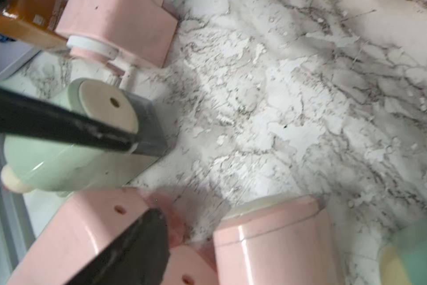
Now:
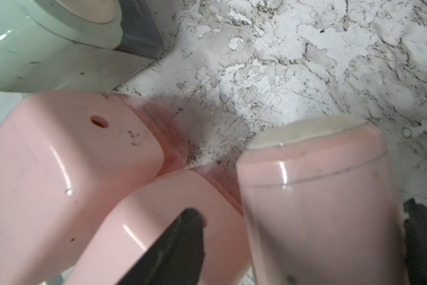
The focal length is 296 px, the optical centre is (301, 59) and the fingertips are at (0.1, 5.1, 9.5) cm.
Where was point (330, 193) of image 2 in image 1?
[266, 245]
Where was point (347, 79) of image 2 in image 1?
[305, 163]
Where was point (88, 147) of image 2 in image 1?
[113, 229]
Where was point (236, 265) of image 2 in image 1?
out of view
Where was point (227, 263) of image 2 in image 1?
out of view
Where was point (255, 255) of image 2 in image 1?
out of view
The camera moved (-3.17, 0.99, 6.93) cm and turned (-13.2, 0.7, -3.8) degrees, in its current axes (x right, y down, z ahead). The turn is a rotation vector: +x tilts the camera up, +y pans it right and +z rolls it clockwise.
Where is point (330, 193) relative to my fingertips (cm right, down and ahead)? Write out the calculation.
Same point in image 1: (266, 245)
Lens distortion: small
Without the rotation = (266, 245) rotated by (13.2, -0.7, 3.8) degrees = (257, 158)
Disparity in x = 257 − 330 = -73 px
Pixels from centre = 257 − 301 = -44 px
Depth = (focal length × move right − pixels from centre × move ahead) ÷ disparity = (296 × (-3.17) − (-44) × 6.93) ÷ (-73) = (-938.32 − (-304.92)) ÷ (-73) = -633.4 ÷ (-73) = 8.7 cm
Right of the camera ≈ 0.8 cm
Down from the camera ≈ 3.6 cm
Offset = (right, down, depth) − fingertips = (0.8, 3.6, 8.7) − (0.1, 5.1, 9.5) = (0.7, -1.5, -0.8) cm
Between the fingers? maybe
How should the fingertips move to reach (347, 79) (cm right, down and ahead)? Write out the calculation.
Same point in image 1: (305, 163)
Lens distortion: small
Without the rotation = (305, 163) rotated by (13.2, -0.7, 3.8) degrees = (297, 91)
Disparity in x = 297 − 347 = -50 px
Pixels from centre = 297 − 301 = -4 px
Depth = (focal length × move right − pixels from centre × move ahead) ÷ disparity = (296 × (-3.17) − (-4) × 6.93) ÷ (-50) = (-938.32 − (-27.72)) ÷ (-50) = -910.6 ÷ (-50) = 18.2 cm
Right of the camera = (x − centre x) × depth ÷ focal length = (347 − 301) × 18.2 ÷ 296 = 2.8 cm
Down from the camera = (y − centre y) × depth ÷ focal length = (79 − 59) × 18.2 ÷ 296 = 1.2 cm
Offset = (right, down, depth) − fingertips = (2.8, 1.2, 18.2) − (0.1, 5.1, 9.5) = (2.7, -3.9, 8.7) cm
Between the fingers? no
